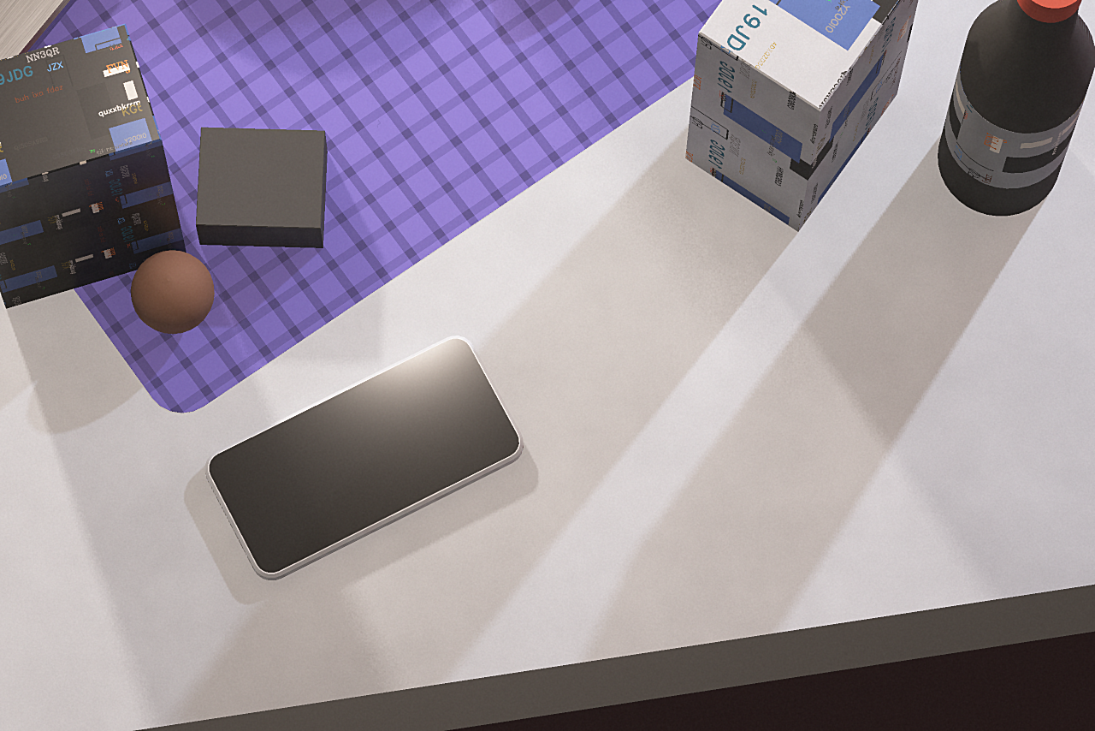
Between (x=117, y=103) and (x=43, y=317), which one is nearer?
(x=117, y=103)

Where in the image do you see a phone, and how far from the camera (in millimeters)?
[364,457], 2115 millimeters

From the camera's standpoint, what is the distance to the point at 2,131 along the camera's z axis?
2.001 m

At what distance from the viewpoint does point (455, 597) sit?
2104 mm

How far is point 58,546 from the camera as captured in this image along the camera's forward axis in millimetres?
2110

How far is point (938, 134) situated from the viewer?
217.5 cm

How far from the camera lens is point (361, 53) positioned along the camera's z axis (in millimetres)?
2185

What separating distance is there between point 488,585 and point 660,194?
21.2cm

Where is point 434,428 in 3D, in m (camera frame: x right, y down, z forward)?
(-0.054, 0.030, 2.120)

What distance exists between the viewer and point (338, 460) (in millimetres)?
2115

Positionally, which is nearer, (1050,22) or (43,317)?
(1050,22)

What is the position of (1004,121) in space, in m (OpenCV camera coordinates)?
(0.209, -0.112, 2.044)

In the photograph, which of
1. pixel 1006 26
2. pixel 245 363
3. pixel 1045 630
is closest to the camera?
pixel 1045 630

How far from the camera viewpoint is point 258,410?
2.131 metres

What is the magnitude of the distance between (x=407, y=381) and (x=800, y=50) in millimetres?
262

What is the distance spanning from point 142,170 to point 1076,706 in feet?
1.600

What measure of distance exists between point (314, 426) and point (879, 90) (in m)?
0.313

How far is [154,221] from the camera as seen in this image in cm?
209.5

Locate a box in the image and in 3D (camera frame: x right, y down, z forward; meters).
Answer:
(792, 93), at (0.110, -0.122, 2.004)
